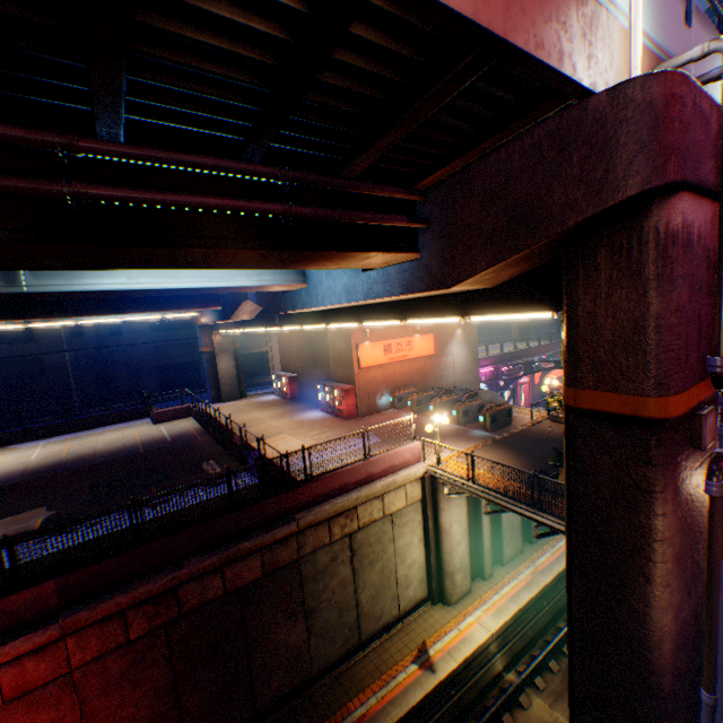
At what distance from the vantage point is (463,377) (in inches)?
1135

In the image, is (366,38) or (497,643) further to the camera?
(497,643)

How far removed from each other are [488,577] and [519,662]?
3280 mm

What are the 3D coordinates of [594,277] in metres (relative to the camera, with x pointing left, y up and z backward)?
(-3.61, 1.30, -5.60)

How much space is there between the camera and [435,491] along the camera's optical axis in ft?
49.3

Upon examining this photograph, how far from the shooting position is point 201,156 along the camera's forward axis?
500 cm

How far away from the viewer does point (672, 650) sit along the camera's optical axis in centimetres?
598

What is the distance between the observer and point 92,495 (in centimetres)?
1517

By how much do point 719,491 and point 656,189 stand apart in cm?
499

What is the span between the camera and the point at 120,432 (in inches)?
977

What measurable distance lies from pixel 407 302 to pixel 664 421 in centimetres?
657

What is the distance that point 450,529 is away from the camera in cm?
1521

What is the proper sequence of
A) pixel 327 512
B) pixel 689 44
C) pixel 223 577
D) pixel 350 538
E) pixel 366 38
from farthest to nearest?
pixel 350 538
pixel 327 512
pixel 223 577
pixel 689 44
pixel 366 38

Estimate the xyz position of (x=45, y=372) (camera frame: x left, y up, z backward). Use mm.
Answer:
(29096, -989, -33312)

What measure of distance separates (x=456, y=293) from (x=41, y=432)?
1185 inches

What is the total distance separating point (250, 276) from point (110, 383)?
3562 centimetres

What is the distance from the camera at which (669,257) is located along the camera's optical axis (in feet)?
16.3

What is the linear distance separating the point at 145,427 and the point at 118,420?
156 inches

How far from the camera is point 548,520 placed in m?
10.9

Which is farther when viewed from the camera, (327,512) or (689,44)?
(327,512)

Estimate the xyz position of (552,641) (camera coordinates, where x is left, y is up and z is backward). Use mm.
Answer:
(-7656, -11179, -14453)

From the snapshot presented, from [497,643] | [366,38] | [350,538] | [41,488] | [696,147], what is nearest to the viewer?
[366,38]

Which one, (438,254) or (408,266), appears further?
(408,266)
